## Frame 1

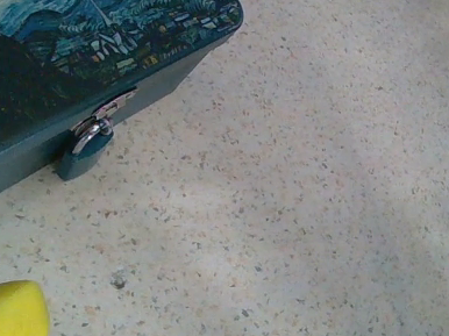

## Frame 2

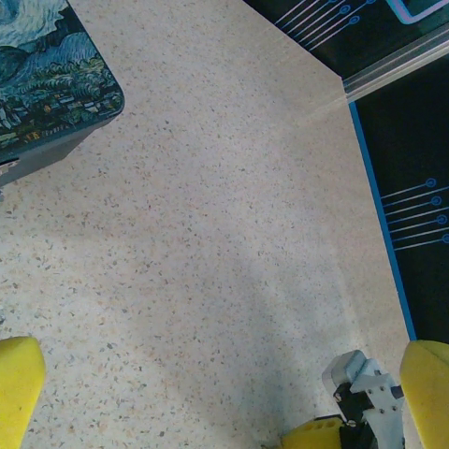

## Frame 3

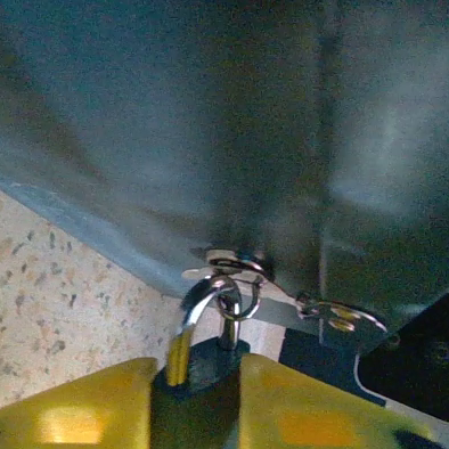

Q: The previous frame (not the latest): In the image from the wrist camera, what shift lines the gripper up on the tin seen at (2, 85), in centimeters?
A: It needs 10 centimeters to the left and 5 centimeters up.
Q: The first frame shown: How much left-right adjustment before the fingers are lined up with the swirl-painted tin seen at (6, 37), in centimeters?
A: Around 9 centimeters to the left.
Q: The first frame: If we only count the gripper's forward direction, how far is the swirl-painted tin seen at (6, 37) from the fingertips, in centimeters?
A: Around 8 centimeters forward.
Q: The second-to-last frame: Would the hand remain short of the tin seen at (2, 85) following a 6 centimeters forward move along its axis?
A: Yep
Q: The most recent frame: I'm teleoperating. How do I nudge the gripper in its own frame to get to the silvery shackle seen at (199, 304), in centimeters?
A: Estimate: 0 centimeters to the right, 2 centimeters up and 0 centimeters forward.
